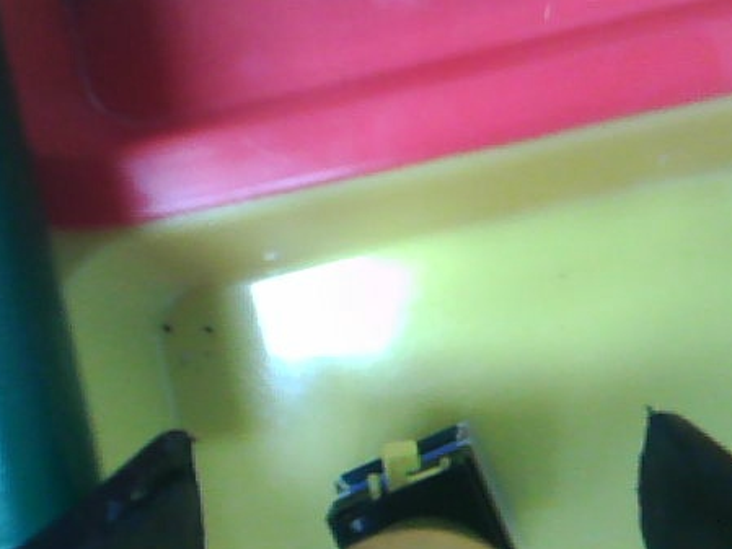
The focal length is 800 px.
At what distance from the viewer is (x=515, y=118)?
0.147m

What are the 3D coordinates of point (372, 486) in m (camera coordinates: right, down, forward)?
(0.001, 0.040, 0.153)

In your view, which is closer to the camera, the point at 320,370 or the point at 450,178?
the point at 450,178

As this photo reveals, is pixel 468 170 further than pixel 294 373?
No

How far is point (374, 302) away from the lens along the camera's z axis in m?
0.181

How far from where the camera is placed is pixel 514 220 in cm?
17.6

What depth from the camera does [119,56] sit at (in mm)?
184

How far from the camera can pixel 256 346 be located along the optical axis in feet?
0.602

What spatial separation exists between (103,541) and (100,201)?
0.083 m

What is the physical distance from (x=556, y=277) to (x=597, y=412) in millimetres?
31

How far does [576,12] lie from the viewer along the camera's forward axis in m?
0.174

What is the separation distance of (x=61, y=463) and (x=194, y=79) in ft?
0.308

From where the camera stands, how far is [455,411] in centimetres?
18.0

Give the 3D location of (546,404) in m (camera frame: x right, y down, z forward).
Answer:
(0.040, 0.029, 0.178)

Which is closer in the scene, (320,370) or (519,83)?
(519,83)

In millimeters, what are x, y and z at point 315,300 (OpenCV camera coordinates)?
(-11, 6, 182)

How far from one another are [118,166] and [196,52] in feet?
0.136

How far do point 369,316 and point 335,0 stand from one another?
0.233 feet

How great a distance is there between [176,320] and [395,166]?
6.6 centimetres

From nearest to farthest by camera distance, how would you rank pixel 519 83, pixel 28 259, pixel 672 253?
pixel 28 259 → pixel 519 83 → pixel 672 253

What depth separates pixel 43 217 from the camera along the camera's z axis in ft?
0.422

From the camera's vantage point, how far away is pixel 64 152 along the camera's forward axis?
0.155 m

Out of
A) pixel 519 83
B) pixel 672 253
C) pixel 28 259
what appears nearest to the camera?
pixel 28 259
